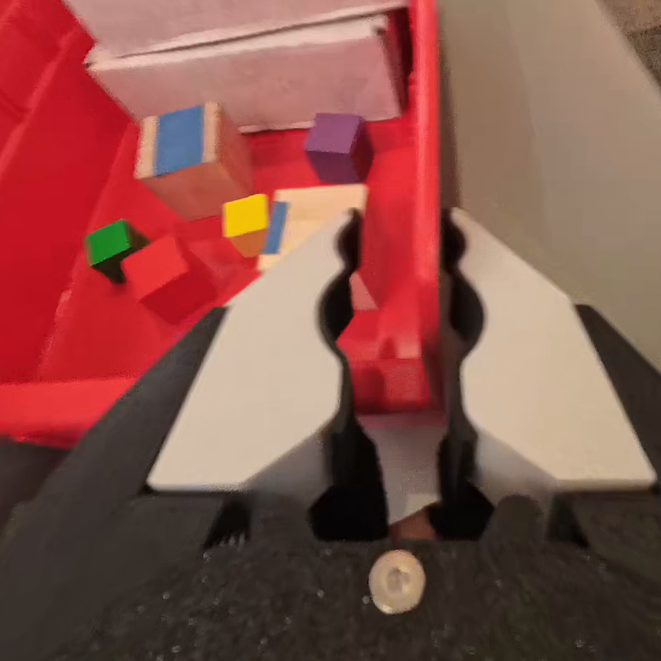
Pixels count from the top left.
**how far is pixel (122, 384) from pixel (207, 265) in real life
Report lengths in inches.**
About 3.4 in apart.

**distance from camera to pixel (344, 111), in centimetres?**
It's about 23.5 cm away.

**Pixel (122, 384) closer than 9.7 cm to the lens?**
No

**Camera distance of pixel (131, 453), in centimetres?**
Roughly 7.6 cm from the viewpoint.

